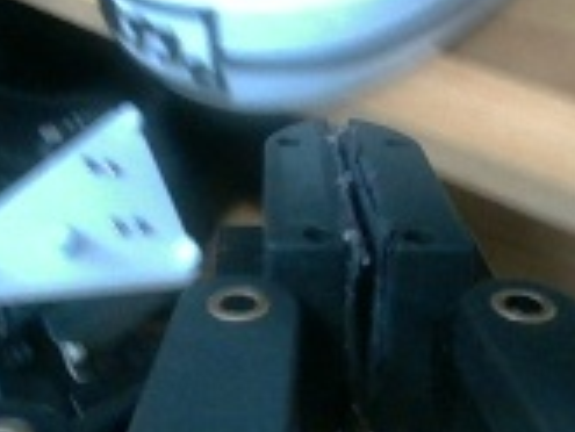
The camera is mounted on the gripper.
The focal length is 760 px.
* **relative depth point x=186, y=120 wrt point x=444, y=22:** 9.5 cm
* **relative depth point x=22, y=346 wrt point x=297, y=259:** 13.0 cm
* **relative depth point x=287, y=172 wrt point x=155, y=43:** -3.5 cm
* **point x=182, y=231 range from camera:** 20.2 cm
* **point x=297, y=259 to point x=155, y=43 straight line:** 6.6 cm
